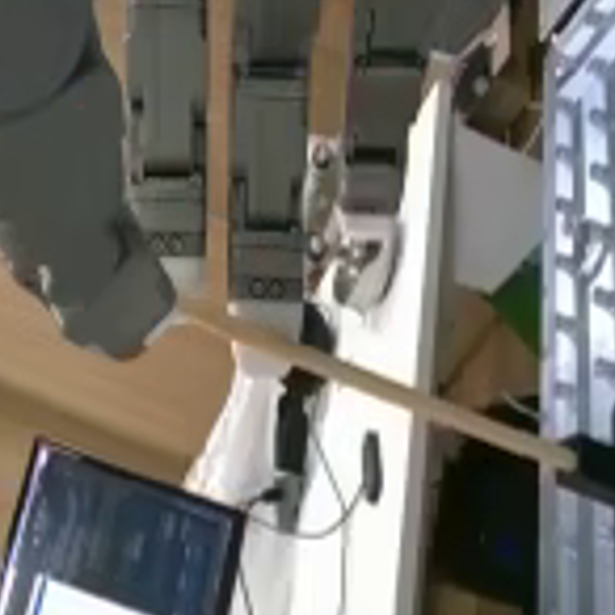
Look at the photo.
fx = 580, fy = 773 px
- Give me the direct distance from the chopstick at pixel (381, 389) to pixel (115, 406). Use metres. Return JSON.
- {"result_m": 2.40}
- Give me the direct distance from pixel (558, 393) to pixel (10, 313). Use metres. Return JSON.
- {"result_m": 2.53}
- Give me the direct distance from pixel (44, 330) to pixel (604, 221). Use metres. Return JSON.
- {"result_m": 2.48}
